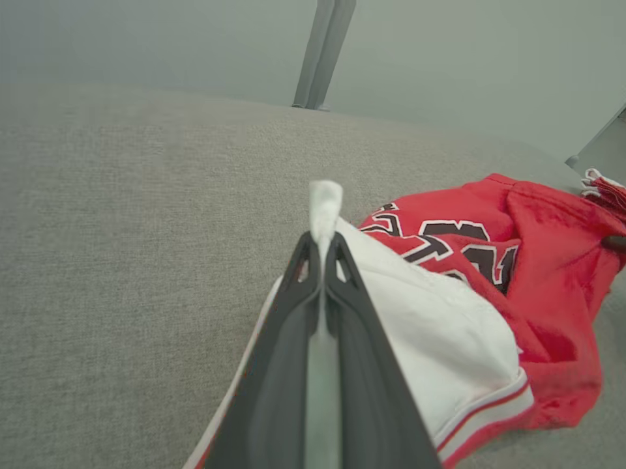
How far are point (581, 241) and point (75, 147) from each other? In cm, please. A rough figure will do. 41cm.
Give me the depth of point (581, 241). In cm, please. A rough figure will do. 26cm.
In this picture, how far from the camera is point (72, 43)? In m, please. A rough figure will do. 0.49m.
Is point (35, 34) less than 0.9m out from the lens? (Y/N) Y.
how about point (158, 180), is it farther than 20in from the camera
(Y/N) N.
